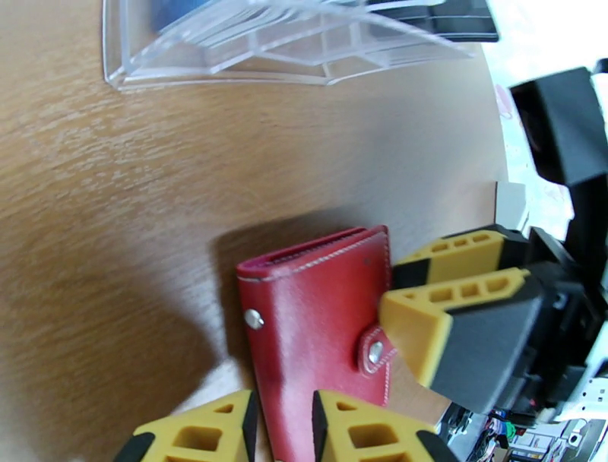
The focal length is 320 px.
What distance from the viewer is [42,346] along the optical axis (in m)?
0.06

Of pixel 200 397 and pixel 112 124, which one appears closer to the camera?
pixel 112 124

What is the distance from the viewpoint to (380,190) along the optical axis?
0.16 metres

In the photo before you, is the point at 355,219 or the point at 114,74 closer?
the point at 114,74

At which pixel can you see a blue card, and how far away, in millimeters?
[178,11], 62 millimeters

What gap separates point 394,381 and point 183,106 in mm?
194

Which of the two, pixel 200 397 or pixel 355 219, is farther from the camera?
pixel 355 219

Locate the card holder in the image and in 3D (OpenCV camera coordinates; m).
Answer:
[315,319], at (0.009, 0.027, 0.106)

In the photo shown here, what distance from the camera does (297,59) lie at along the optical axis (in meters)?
0.11

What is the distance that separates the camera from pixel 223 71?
0.09 metres

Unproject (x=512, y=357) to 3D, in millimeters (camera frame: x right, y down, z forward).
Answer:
(80, 42, 86)

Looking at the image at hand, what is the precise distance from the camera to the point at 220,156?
0.10 meters

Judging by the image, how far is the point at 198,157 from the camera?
0.09 metres

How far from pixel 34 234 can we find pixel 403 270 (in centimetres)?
15.0

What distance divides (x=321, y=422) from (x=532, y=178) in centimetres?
60.8

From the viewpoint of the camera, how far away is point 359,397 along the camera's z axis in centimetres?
13.0

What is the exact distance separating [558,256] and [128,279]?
16.8 centimetres

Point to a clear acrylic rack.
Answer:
(251, 45)

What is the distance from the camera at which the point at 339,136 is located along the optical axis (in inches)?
5.22

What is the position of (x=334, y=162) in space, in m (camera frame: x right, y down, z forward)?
(0.019, -0.033, 0.132)
